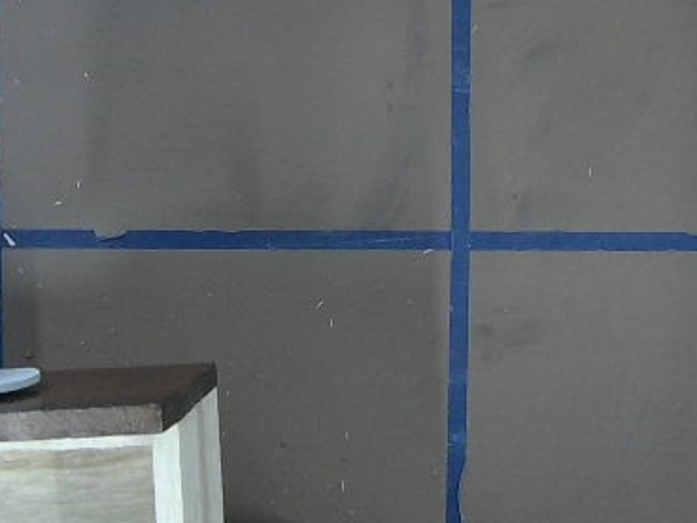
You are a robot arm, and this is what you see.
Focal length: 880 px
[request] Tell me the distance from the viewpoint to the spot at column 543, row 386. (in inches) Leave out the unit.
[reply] 18.0
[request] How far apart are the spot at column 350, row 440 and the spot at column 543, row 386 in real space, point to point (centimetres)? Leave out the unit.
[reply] 10.5
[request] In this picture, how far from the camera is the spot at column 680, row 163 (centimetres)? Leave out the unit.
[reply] 44.1
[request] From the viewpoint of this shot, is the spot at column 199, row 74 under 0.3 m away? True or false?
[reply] False.
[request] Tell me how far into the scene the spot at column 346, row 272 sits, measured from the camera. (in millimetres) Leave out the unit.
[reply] 456
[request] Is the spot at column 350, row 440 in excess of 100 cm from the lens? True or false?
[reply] False.
